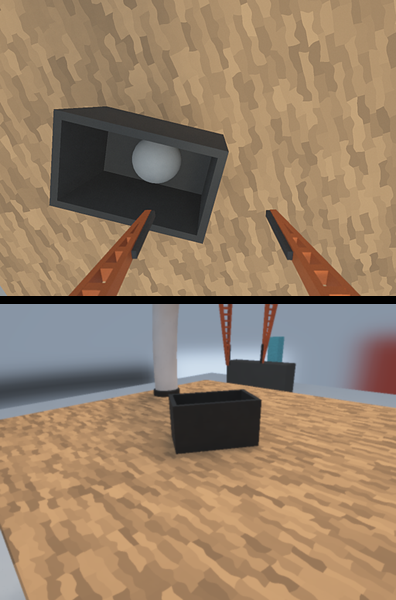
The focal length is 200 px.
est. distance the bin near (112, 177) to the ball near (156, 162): 91 mm
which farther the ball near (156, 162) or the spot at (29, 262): the spot at (29, 262)
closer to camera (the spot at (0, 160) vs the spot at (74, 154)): the spot at (74, 154)
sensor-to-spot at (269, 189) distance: 262 mm
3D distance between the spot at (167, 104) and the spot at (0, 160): 258 mm
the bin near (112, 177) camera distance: 255 mm
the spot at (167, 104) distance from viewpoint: 245 mm
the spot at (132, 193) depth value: 230 mm
